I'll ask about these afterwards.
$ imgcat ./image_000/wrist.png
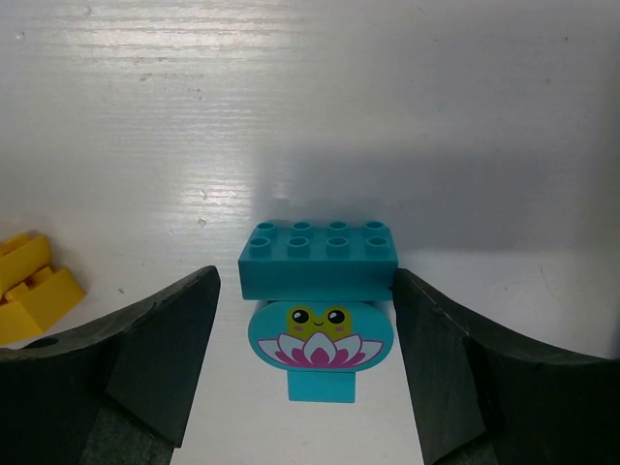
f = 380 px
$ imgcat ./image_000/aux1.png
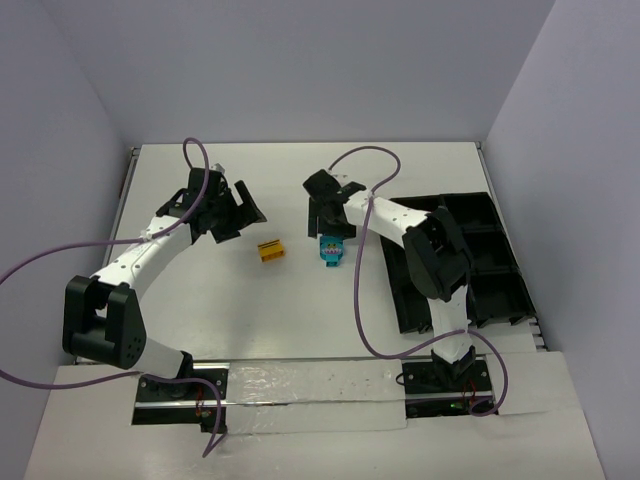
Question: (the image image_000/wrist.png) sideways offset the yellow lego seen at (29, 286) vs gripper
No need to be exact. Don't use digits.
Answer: Thirteen centimetres to the left.

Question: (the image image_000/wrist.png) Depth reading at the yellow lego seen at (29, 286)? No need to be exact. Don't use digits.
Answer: Eighteen centimetres.

